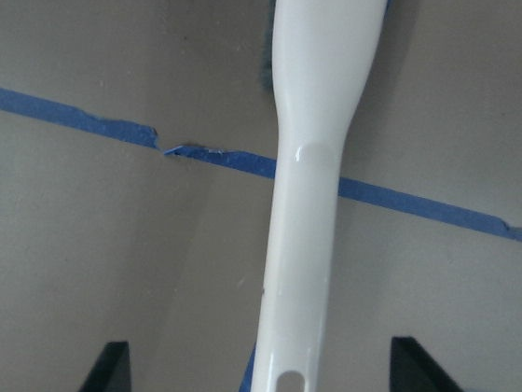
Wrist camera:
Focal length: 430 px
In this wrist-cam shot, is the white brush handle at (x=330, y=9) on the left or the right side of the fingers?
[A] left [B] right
[B]
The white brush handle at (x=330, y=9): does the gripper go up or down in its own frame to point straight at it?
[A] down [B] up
[B]
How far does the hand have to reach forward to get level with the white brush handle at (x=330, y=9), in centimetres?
0.9 cm
